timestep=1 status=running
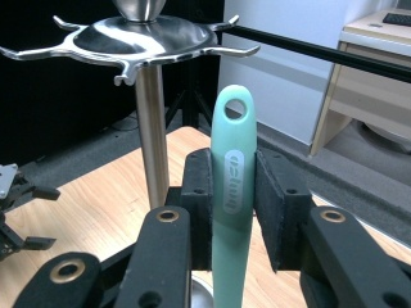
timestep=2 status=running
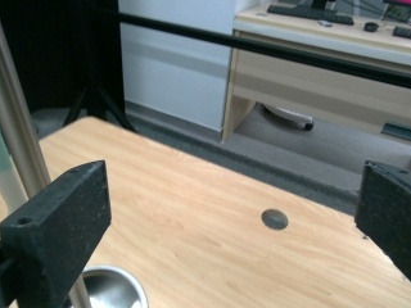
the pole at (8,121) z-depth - 0.17 meters
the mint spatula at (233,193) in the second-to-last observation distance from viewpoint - 0.11 meters
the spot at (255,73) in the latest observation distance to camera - 1.46 meters
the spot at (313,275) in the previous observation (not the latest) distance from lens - 0.07 meters
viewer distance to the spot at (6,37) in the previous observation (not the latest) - 1.20 meters
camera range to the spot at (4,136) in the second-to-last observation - 1.37 meters
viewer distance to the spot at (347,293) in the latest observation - 0.41 meters
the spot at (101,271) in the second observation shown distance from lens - 0.40 meters
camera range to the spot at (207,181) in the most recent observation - 0.58 meters
